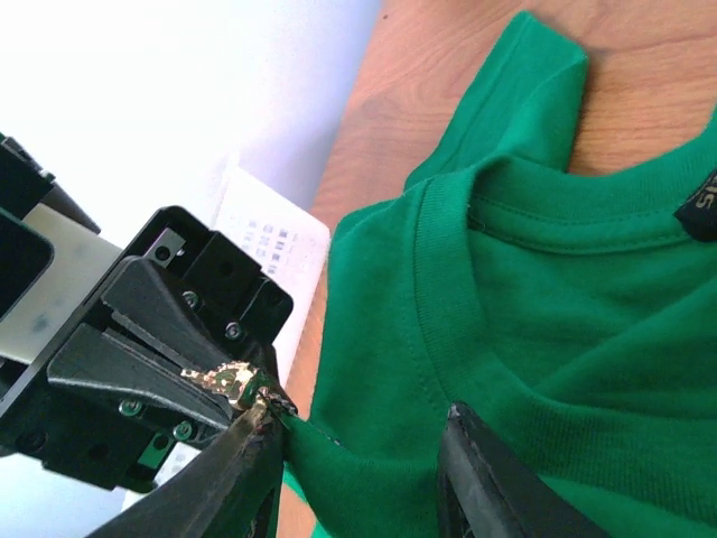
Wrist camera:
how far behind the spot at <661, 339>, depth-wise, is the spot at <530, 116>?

5.9 cm

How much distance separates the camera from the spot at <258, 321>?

19.1 cm

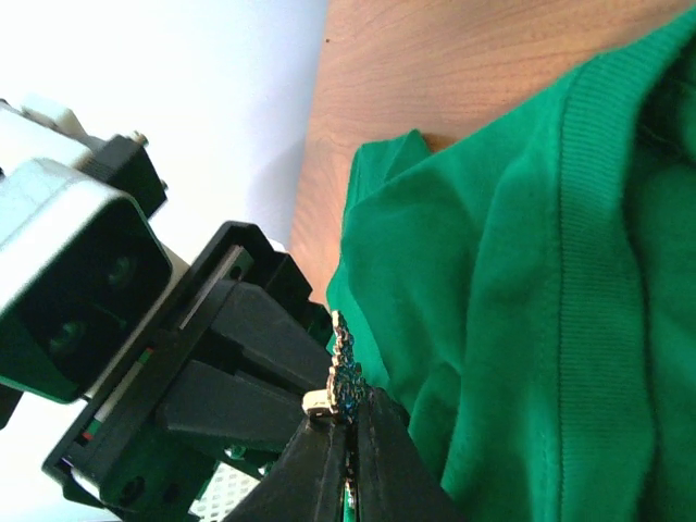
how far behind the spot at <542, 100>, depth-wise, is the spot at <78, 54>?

42.6 cm

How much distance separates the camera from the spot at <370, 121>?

26.0 cm

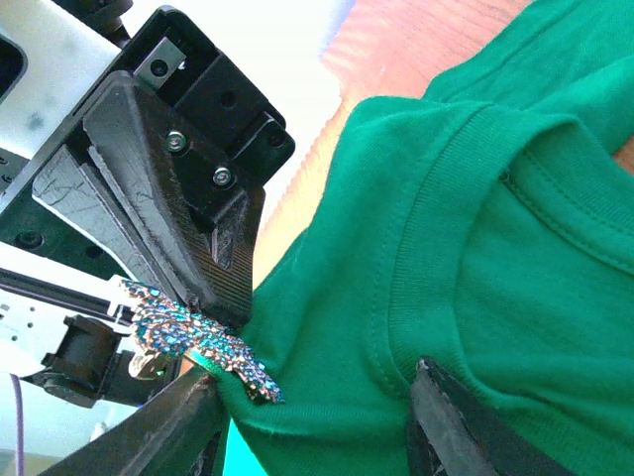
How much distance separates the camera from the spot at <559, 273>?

10.6 cm

